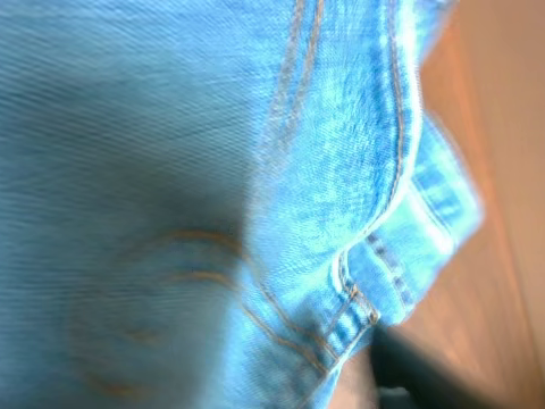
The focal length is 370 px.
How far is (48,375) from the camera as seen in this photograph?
6.0cm

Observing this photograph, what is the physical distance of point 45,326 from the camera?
0.477ft

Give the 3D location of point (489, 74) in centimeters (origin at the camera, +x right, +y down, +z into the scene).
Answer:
(18.5, -11.1, 32.8)

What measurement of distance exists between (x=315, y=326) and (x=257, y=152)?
137 millimetres

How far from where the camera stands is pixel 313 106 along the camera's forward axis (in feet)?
0.751

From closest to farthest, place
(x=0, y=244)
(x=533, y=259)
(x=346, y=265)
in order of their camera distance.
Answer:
(x=0, y=244), (x=346, y=265), (x=533, y=259)

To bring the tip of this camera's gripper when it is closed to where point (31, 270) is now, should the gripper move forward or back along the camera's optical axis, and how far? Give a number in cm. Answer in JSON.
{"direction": "forward", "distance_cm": 4.4}

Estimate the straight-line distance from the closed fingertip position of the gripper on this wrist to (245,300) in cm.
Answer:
12.6

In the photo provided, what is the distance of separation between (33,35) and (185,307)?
0.454 ft

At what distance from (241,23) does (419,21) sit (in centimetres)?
16.6

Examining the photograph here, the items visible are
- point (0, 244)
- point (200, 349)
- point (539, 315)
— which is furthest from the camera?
point (539, 315)

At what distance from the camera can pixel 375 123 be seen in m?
0.272

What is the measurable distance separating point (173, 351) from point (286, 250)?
8.9cm

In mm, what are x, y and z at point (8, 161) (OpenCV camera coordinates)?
(-98, -16, 128)

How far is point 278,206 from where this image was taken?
0.222 metres

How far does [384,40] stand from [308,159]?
4.10 inches

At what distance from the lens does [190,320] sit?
194mm

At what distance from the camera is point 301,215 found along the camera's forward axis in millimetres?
237

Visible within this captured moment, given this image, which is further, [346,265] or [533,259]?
[533,259]

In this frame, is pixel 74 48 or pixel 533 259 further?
pixel 533 259

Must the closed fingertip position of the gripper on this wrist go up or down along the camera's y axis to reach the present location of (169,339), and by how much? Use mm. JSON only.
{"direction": "down", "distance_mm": 36}

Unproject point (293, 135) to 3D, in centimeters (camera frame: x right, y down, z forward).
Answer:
(1.2, -4.1, 22.2)

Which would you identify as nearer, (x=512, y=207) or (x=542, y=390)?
(x=512, y=207)

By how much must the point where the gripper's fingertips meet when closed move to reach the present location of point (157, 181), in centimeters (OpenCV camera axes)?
(-4.5, -4.5, 7.3)

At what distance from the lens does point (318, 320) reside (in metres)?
0.268

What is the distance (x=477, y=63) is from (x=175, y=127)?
0.924ft

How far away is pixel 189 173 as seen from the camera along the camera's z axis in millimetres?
179
